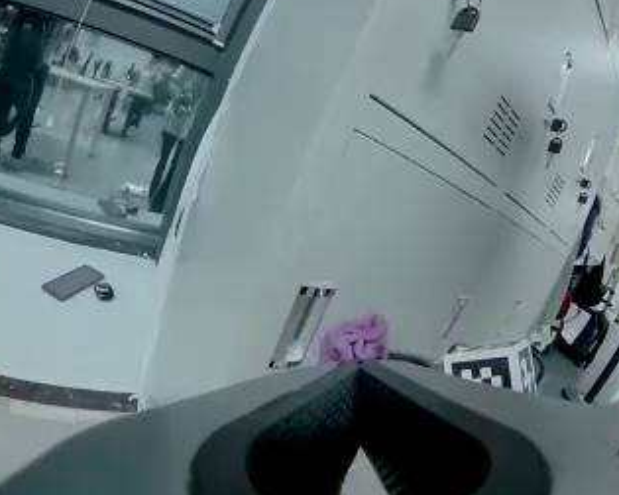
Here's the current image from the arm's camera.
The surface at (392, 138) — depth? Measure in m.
~0.249m
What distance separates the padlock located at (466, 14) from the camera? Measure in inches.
~7.2in
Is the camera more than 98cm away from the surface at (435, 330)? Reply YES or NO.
NO
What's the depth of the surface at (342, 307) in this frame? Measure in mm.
~322mm
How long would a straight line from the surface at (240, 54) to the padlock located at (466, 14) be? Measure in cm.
~77.6cm
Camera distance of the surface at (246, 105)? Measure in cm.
~42.0cm
